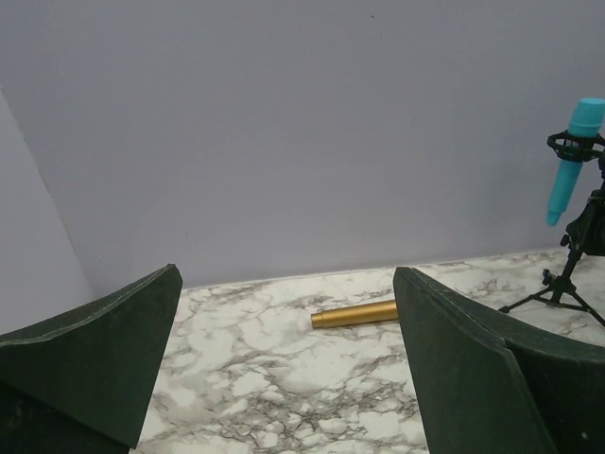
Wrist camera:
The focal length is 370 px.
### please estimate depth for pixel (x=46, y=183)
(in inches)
The depth is 25.1 inches.

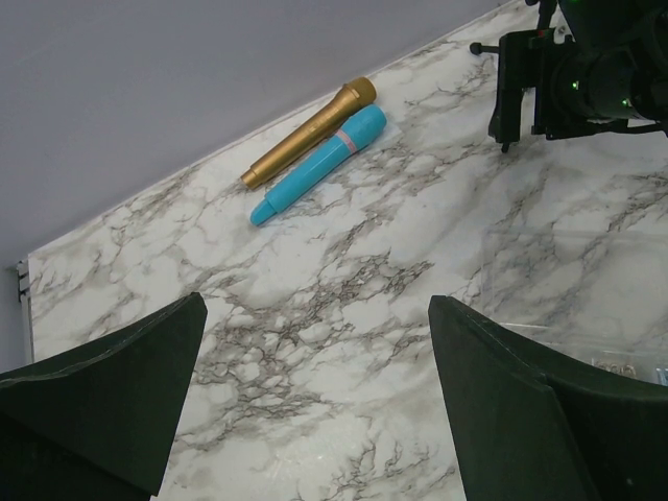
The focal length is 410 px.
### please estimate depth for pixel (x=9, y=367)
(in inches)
The depth is 22.8 inches.

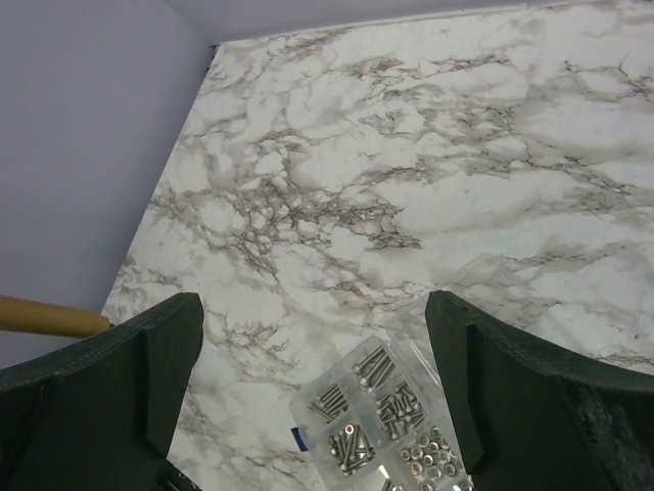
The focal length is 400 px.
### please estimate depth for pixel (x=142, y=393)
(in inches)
The depth is 4.0 inches.

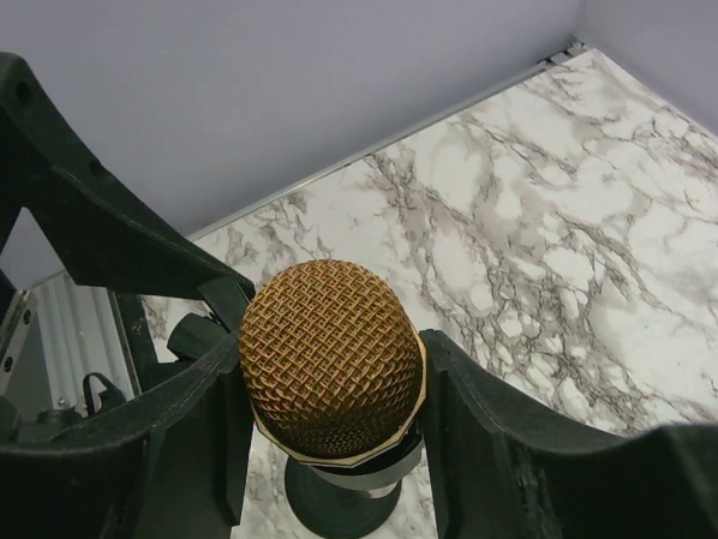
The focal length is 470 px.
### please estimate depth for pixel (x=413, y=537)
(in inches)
The depth is 16.2 inches.

